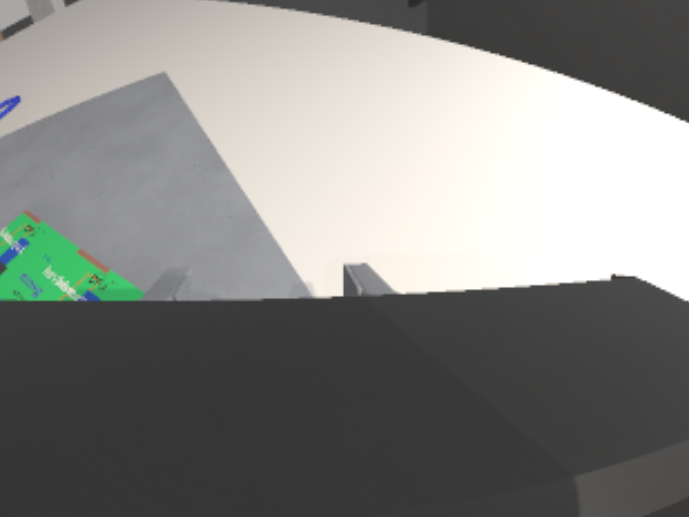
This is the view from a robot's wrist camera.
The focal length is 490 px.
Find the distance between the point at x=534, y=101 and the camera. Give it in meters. 0.338 meters.
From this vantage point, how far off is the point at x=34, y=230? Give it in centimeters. 23.6 centimeters.
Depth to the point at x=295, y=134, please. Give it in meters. 0.314 meters.
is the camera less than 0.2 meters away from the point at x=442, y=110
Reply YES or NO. NO.
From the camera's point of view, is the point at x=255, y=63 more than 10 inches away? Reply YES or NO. YES.
